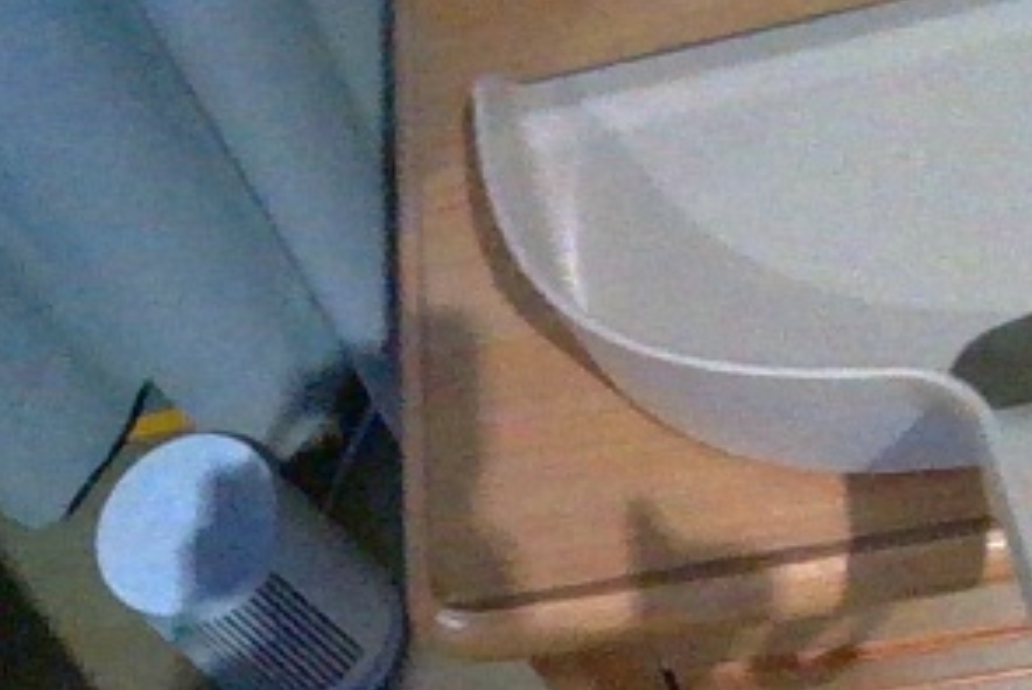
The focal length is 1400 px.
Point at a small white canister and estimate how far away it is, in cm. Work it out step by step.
Location: (218, 548)
Opposite edges: (182, 652), (318, 510)
Apparent span = √((318 - 182)² + (652 - 510)²) = 197 px
True span ≈ 10.9 cm
Depth = focal length × true span / apparent span = 1400 × 10.9 / 197 = 77.5 cm
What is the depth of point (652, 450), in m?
0.362
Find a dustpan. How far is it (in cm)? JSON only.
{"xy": [977, 218], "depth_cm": 37.1}
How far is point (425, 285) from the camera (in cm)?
40.2
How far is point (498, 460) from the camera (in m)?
0.371
